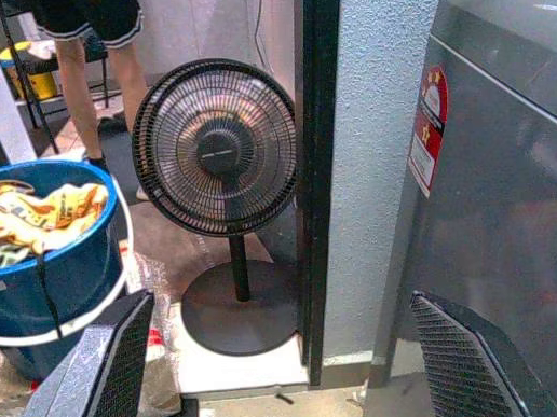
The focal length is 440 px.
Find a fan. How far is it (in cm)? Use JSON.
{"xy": [214, 147], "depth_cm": 79.9}
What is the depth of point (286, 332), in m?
0.997
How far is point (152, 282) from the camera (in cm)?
100.2
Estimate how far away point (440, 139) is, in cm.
40.2
